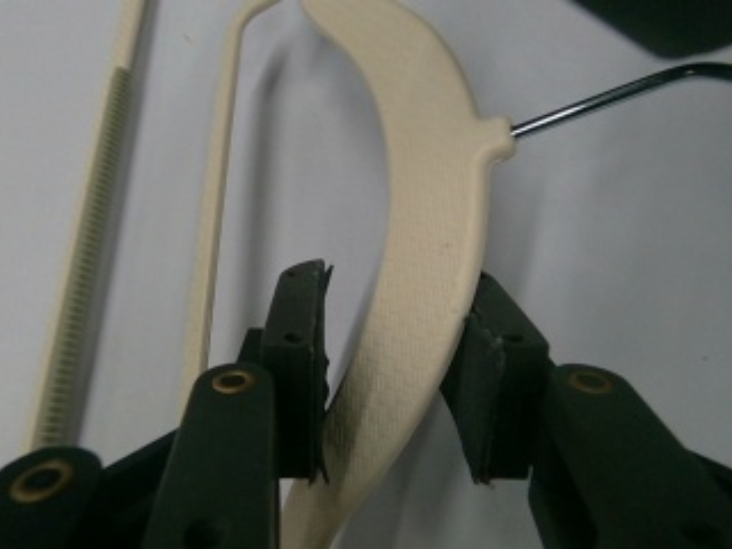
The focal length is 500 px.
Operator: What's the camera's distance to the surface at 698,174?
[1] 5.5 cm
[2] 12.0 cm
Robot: [2] 12.0 cm
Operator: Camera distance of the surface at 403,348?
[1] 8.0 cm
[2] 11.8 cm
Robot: [1] 8.0 cm
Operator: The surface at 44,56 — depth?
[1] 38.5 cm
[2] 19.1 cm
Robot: [2] 19.1 cm
